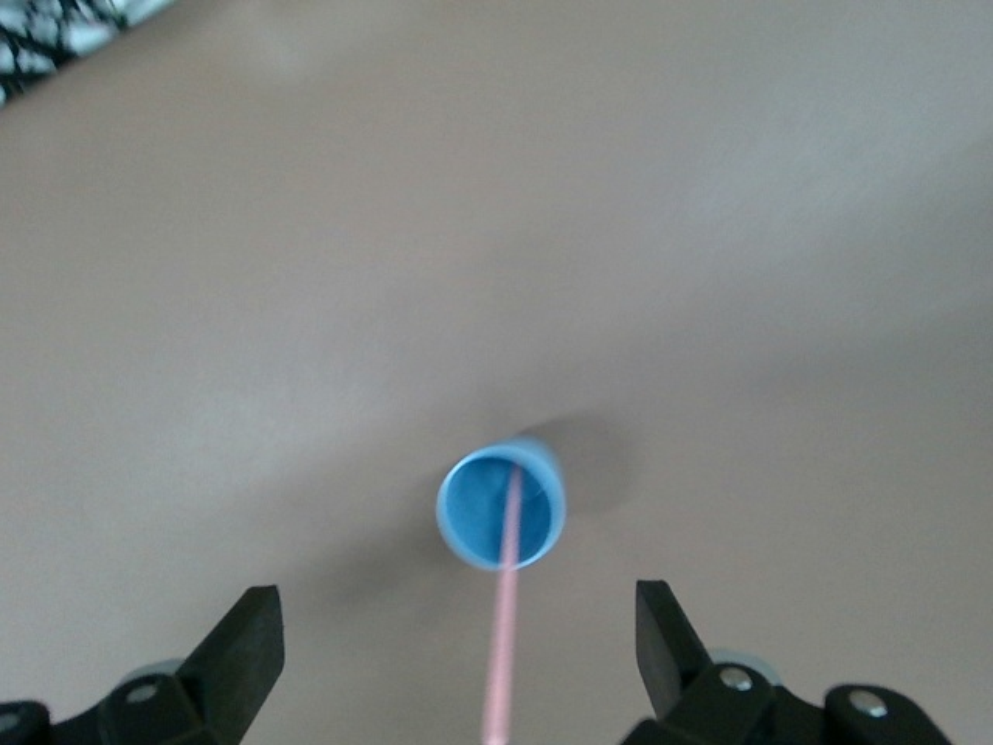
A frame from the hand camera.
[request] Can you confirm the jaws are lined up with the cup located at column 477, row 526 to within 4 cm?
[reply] no
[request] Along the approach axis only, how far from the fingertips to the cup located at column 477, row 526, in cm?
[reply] 26
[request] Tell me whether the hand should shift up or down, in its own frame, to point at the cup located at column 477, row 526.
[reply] down
